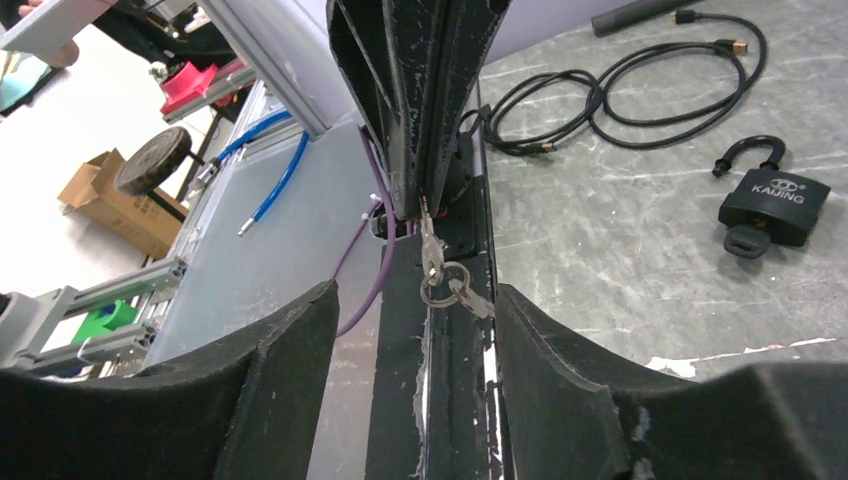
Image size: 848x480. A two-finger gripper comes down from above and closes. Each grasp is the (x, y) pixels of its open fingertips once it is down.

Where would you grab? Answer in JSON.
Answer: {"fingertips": [[458, 312], [493, 298]]}

